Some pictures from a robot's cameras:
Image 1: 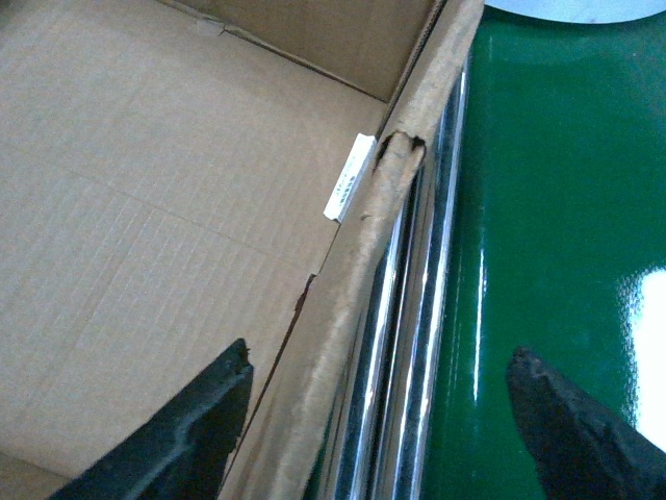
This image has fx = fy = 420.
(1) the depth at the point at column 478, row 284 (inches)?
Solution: 12 inches
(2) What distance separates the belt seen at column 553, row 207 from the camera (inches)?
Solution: 13 inches
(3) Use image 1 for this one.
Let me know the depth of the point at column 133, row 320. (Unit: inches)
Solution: 9 inches
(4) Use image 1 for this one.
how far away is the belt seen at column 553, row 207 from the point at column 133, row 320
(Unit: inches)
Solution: 12 inches
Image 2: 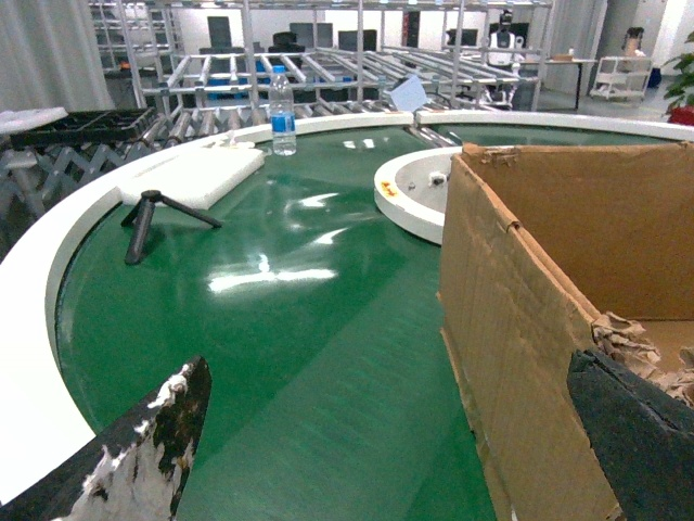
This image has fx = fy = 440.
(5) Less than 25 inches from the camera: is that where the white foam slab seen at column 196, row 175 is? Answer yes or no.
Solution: no
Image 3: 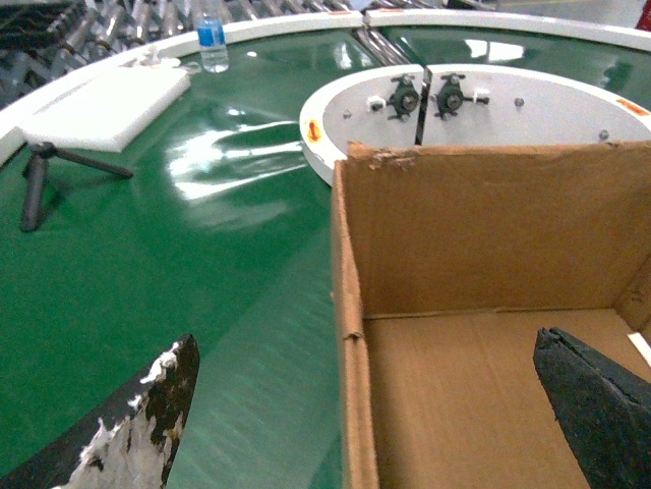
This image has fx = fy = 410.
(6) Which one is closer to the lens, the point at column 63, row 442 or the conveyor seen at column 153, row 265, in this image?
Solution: the point at column 63, row 442
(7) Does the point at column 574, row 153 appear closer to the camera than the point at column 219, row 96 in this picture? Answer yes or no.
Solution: yes
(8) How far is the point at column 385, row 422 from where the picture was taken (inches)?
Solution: 14 inches
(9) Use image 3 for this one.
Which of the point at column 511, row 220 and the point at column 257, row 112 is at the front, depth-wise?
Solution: the point at column 511, row 220
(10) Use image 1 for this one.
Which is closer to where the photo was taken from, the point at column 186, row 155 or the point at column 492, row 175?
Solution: the point at column 186, row 155
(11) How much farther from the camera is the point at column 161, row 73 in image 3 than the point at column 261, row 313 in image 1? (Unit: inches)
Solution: 26 inches
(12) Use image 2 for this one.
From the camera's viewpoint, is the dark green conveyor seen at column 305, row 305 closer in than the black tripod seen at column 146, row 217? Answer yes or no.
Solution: yes
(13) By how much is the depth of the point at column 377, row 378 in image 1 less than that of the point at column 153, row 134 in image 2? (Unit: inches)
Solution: 52 inches
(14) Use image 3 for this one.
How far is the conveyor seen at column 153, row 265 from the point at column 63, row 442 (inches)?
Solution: 19 inches
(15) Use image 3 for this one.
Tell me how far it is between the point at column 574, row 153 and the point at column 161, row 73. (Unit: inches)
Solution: 36 inches
